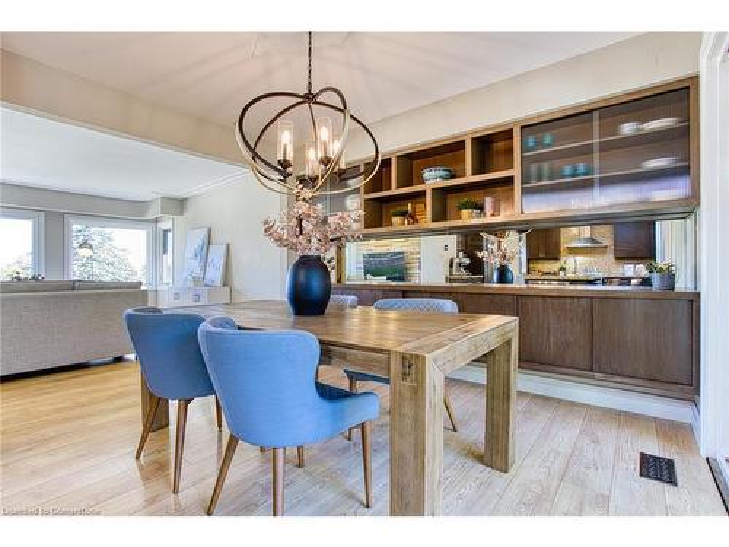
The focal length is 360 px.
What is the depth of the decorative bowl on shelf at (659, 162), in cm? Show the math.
Edge pixels: (640, 164), (677, 160)
Actual span ≈ 25.6 cm
Span in pixels = √((677 - 640)² + (164 - 160)²) = 37 px
Depth = focal length · actual span / span in pixels = 360 · 25.6 / 37 = 249.1 cm
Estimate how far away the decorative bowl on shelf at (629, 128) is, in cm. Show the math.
Edge pixels: (618, 130), (641, 126)
Actual span ≈ 16.9 cm
Span in pixels = √((641 - 618)² + (130 - 126)²) = 23 px
Depth = focal length · actual span / span in pixels = 360 · 16.9 / 23 = 264.5 cm
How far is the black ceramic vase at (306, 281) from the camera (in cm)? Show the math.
Edge pixels: (308, 254), (308, 316)
Actual span ≈ 34.4 cm
Span in pixels = 316 - 254 = 62 px
Depth = focal length · actual span / span in pixels = 360 · 34.4 / 62 = 199.7 cm
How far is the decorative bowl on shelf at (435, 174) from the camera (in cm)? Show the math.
Edge pixels: (421, 177), (453, 171)
Actual span ≈ 32.0 cm
Span in pixels = √((453 - 421)² + (177 - 171)²) = 33 px
Depth = focal length · actual span / span in pixels = 360 · 32.0 / 33 = 349.1 cm
